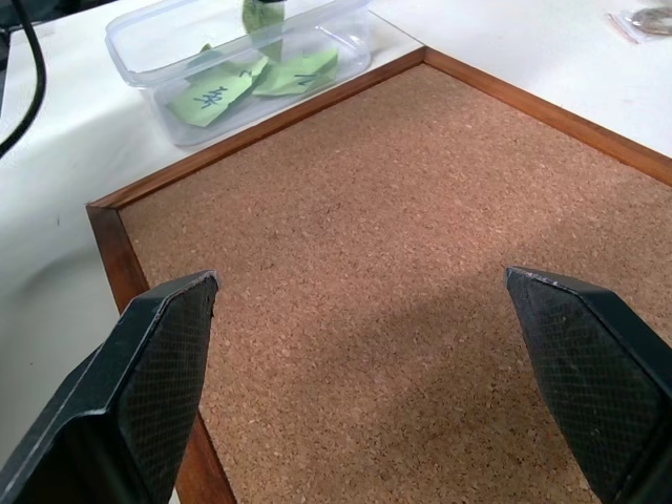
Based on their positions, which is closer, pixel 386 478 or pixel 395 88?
pixel 386 478

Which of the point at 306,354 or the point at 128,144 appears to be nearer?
the point at 306,354

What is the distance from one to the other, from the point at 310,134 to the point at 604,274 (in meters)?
0.20

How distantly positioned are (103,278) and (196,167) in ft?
0.31

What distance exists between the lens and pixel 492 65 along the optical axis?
0.32 meters

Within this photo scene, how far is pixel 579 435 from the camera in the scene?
0.07 metres

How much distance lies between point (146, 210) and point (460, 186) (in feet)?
0.65

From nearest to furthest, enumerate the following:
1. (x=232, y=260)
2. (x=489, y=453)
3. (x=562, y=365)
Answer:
1. (x=562, y=365)
2. (x=489, y=453)
3. (x=232, y=260)

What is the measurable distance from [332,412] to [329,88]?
256 mm

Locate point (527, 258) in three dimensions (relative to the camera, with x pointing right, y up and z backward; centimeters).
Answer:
(9.6, -0.4, -20.2)

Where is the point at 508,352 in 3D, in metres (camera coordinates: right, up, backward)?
(0.075, -0.043, -0.174)

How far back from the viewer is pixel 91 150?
33.3cm

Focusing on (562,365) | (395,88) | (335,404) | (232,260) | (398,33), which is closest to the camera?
(562,365)

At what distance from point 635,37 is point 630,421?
1.236 feet

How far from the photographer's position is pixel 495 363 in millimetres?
172

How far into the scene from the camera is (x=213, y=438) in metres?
0.17

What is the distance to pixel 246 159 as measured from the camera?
28.8 centimetres

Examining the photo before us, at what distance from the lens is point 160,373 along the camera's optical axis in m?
0.07

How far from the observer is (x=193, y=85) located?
32.6 cm

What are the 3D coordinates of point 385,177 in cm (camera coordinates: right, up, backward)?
(3.4, 4.5, -25.5)

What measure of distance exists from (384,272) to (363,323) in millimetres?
31

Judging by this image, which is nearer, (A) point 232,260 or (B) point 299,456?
(B) point 299,456

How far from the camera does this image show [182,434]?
0.243ft
